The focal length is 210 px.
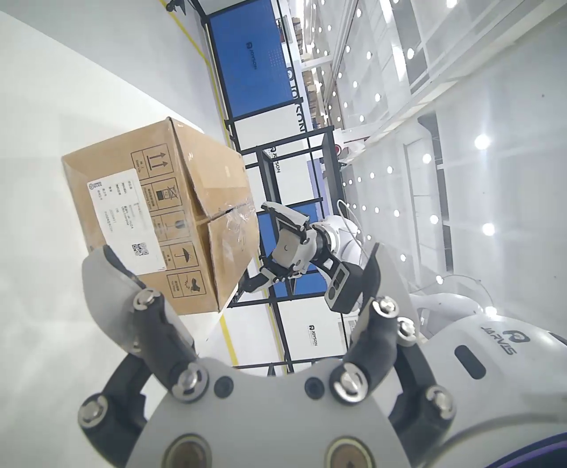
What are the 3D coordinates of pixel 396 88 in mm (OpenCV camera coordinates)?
(2514, -2987, 4058)

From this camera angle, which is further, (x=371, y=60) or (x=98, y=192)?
(x=371, y=60)

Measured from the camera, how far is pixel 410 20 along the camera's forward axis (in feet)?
10.732

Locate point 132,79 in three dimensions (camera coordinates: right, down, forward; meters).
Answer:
(-0.896, -1.019, 1.291)

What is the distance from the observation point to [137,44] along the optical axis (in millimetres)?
1365

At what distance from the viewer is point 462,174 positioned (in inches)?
152.64

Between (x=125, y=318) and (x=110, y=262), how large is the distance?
0.025 metres

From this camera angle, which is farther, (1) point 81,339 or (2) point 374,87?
(2) point 374,87

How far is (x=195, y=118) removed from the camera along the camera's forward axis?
6.903 feet

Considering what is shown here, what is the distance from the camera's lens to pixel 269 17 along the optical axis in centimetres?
262.9

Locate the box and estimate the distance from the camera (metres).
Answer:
[145, 208], 0.246 metres

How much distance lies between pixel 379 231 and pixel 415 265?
123.2 cm

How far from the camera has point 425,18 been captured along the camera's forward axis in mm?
3178

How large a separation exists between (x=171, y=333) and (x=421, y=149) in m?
5.769

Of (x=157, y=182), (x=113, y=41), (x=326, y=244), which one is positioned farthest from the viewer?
(x=113, y=41)

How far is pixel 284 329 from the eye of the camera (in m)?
3.492

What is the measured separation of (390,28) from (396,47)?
0.340 metres

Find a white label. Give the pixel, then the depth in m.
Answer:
(126, 221), 0.253 m

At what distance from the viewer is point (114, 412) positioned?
2.47 inches
